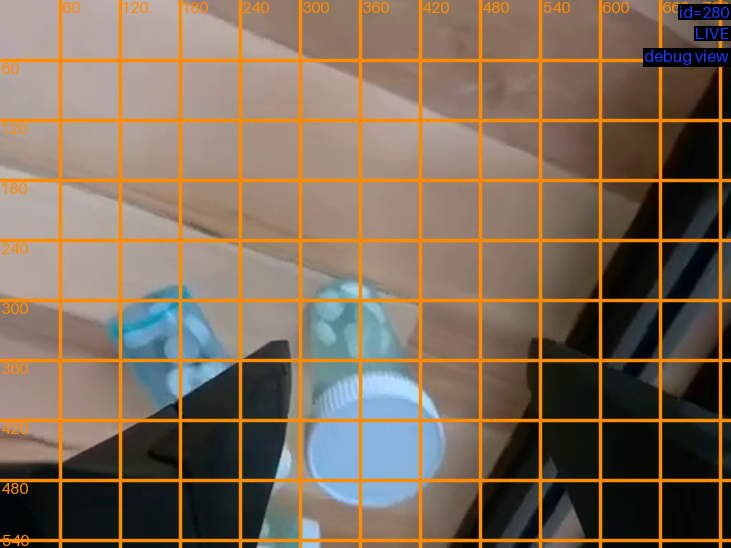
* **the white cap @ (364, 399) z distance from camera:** 9.7 cm.
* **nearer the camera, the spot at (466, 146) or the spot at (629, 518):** The spot at (629, 518).
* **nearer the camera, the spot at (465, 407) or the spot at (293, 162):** The spot at (293, 162).
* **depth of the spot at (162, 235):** 13.6 cm.
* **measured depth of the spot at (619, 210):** 14.9 cm.
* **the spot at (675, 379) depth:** 16.8 cm.
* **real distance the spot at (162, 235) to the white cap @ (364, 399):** 7.6 cm.
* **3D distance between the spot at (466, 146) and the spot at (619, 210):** 5.3 cm.
